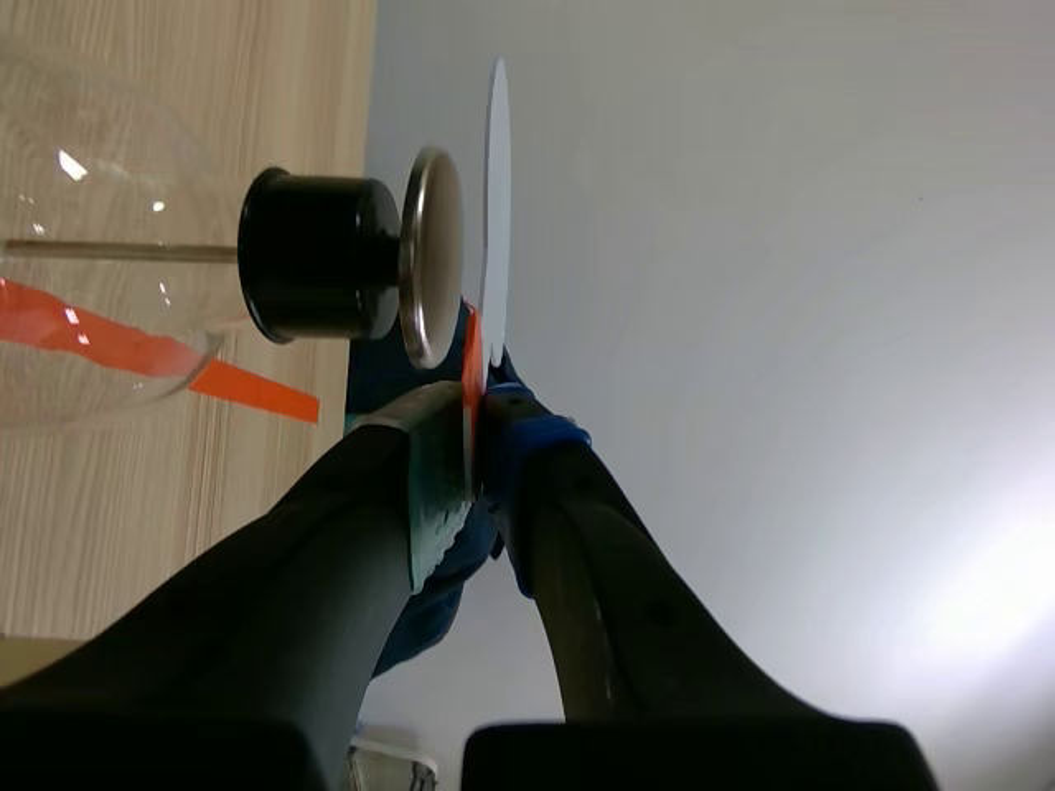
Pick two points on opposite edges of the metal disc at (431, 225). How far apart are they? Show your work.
Real size ≈ 4.7 cm
Edge pixels: (431, 147), (431, 368)
Size in the image = 368 − 147 = 221 px
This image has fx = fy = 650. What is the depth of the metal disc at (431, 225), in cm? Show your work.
Distance from the camera = focal length × real size ÷ size in the image = 650 × 4.7 ÷ 221 = 13.8 cm
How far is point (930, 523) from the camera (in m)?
1.27
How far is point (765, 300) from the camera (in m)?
1.02
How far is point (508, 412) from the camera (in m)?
0.12
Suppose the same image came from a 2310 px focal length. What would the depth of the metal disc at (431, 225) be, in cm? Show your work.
Distance from the camera = focal length × real size ÷ size in the image = 2310 × 4.7 ÷ 221 = 49.1 cm
